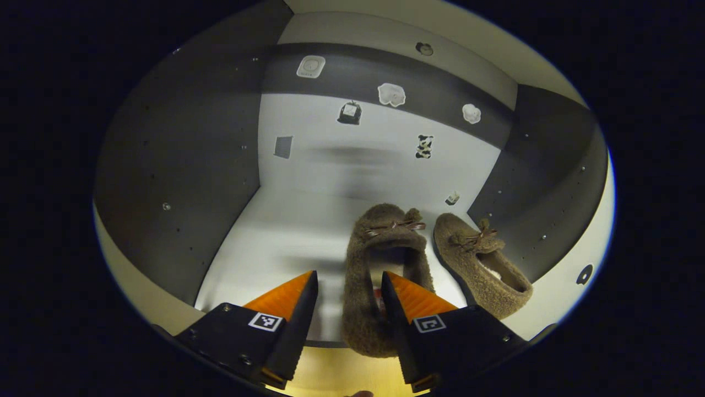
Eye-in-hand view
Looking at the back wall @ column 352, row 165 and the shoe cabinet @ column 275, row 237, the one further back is the back wall.
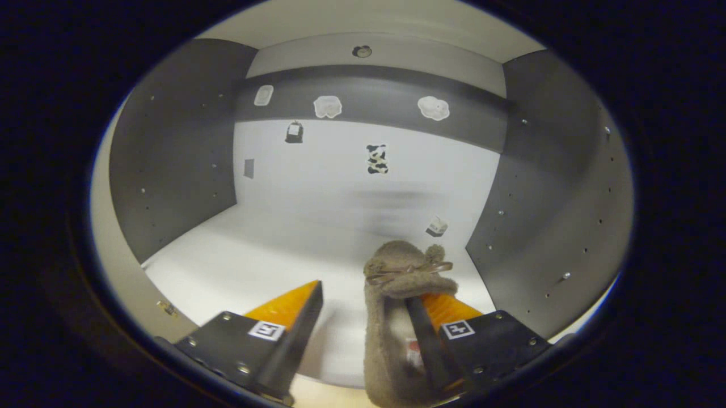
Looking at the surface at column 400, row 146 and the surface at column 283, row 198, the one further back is the surface at column 283, row 198.
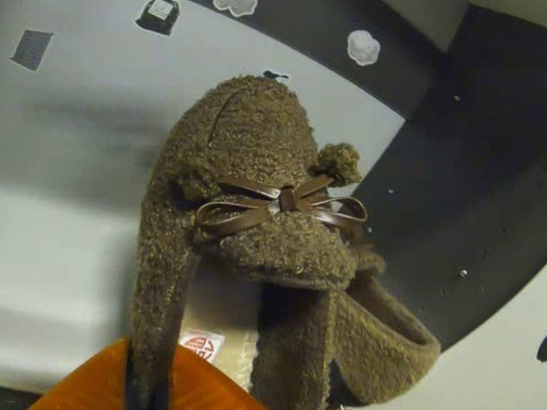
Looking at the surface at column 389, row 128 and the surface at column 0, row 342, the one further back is the surface at column 389, row 128.
